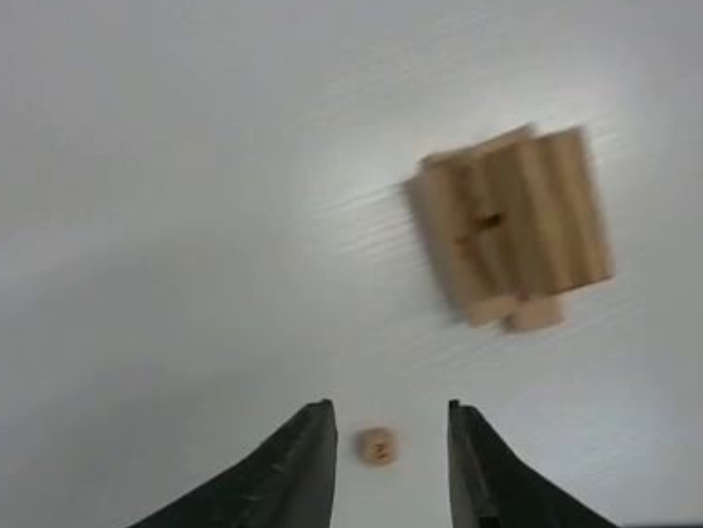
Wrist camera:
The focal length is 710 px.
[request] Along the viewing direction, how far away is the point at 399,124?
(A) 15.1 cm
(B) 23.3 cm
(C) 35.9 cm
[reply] C
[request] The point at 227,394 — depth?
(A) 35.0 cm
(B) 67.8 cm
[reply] A
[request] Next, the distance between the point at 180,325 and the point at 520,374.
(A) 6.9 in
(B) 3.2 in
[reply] A
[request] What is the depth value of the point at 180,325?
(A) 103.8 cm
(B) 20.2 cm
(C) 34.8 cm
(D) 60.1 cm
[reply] C
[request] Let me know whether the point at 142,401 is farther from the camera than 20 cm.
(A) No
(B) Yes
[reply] B
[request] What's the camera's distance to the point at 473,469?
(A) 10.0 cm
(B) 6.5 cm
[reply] A
